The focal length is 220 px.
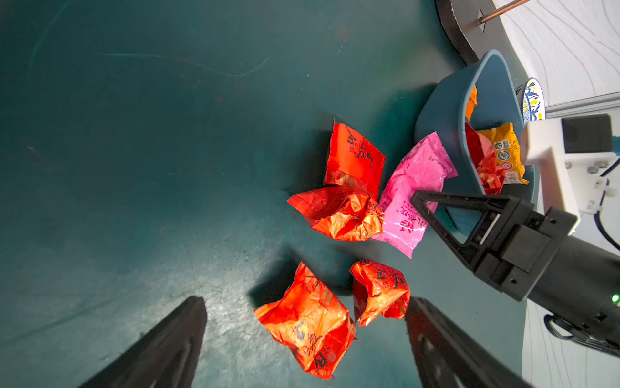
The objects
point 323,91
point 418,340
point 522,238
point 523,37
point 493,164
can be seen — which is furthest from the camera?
point 523,37

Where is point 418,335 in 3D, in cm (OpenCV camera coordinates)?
(4.4, 5.3, 8.5)

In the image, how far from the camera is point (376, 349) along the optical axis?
0.844ft

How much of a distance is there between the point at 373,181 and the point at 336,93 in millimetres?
95

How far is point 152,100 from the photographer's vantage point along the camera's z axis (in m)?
0.142

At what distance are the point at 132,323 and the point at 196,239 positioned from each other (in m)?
0.059

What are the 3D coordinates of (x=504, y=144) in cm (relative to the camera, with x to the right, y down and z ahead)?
(28.0, -6.1, 30.8)

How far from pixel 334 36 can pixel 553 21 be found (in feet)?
1.858

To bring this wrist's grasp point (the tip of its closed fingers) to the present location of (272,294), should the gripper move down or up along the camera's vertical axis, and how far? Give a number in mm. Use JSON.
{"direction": "down", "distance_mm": 34}

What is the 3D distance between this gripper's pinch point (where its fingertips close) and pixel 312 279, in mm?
89

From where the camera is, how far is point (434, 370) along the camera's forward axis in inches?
3.14

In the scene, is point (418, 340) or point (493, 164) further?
point (493, 164)

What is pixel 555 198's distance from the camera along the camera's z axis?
16.0 centimetres

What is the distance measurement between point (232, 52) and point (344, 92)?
113 millimetres

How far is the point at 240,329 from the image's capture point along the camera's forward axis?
0.174 meters

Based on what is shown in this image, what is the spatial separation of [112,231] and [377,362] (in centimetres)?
29.3

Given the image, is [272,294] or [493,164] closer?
[272,294]

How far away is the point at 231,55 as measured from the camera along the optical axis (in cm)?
16.7

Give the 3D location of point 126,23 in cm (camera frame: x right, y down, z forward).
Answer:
(-11.3, -9.8, 13.5)

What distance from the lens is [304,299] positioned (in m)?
0.175

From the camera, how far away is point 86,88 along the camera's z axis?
4.96 inches

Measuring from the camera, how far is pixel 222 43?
0.164 meters

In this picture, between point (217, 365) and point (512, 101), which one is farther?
point (512, 101)

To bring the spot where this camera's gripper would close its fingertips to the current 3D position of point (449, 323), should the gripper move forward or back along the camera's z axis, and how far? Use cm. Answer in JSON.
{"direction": "back", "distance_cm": 2.1}

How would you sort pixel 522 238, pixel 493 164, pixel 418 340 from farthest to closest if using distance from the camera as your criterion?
pixel 493 164, pixel 522 238, pixel 418 340

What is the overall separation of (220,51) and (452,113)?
0.235 metres

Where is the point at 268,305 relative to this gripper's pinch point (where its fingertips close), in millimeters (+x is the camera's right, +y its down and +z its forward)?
(-31, 34, 76)
